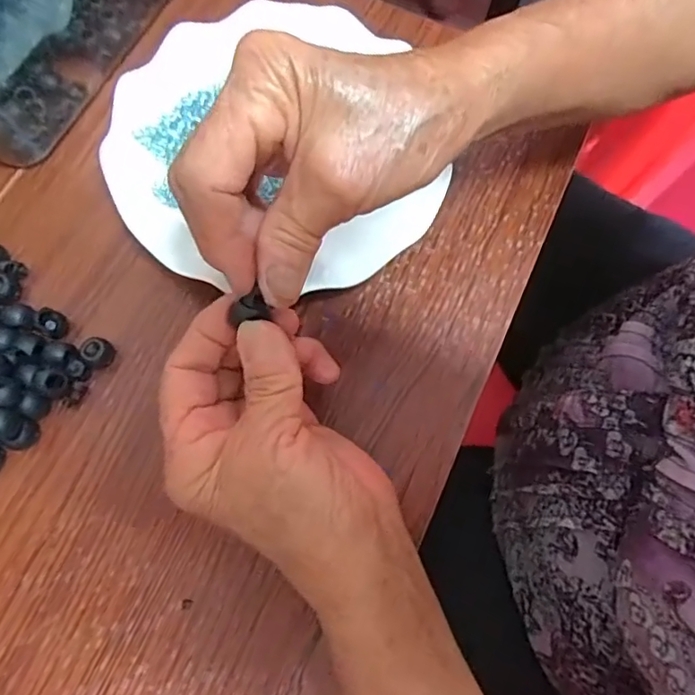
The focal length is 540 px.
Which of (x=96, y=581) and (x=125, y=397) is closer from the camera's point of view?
(x=96, y=581)

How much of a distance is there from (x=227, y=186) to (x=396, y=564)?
0.148 meters

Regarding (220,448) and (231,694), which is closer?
(220,448)

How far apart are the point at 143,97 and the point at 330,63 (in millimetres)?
179

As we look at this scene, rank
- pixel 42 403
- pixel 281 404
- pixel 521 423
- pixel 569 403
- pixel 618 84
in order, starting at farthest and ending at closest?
pixel 521 423 → pixel 569 403 → pixel 42 403 → pixel 618 84 → pixel 281 404

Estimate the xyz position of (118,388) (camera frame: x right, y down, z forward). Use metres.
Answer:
(-0.117, 0.021, 0.276)

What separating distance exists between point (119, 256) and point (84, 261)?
20mm

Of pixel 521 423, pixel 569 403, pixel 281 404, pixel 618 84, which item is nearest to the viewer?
pixel 281 404

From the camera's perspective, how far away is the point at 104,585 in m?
0.246

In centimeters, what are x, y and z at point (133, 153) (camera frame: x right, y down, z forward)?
(-11.6, -10.6, 29.5)

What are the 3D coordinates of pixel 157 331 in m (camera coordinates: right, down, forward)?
(-0.100, -0.008, 0.285)

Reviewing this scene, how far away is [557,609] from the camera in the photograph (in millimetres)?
296

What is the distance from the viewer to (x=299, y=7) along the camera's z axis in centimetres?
32.5

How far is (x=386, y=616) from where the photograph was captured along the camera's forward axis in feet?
0.641

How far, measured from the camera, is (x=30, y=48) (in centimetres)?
31.6

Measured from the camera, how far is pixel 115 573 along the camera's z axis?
24.8cm

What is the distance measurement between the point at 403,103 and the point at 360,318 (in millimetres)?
131

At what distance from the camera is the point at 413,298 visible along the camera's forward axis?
29.7 cm

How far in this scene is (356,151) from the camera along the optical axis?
176 mm

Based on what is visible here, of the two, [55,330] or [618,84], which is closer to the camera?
[618,84]

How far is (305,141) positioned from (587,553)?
249 millimetres

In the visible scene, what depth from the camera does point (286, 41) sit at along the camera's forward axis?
0.165 m

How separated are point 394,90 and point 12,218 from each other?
0.791ft
